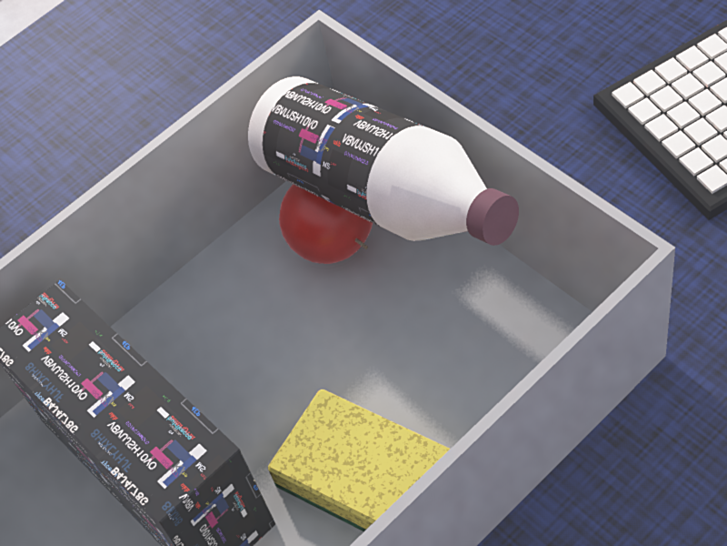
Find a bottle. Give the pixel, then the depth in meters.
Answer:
(375, 164), 0.791 meters

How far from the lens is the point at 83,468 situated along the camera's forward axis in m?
0.870

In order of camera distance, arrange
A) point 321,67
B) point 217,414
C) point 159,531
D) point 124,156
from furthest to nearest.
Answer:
point 124,156, point 321,67, point 217,414, point 159,531

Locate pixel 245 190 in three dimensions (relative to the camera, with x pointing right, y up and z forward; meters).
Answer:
(-0.083, 0.058, 0.953)

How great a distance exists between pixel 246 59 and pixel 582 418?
0.418 metres

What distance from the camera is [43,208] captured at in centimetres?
100.2

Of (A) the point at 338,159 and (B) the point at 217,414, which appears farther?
(B) the point at 217,414

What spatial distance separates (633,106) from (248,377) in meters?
0.333

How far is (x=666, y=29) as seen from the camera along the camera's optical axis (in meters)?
1.017

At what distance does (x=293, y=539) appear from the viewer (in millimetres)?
822

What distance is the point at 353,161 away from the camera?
2.634 ft

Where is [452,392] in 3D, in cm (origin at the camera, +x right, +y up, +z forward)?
(5.7, -7.6, 86.4)

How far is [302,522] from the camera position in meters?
0.827

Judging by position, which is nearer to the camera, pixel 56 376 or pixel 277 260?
pixel 56 376

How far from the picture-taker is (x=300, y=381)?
2.900 ft

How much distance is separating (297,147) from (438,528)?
0.250 metres

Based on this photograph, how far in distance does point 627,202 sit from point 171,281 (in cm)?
32.1

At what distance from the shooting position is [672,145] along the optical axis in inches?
36.75
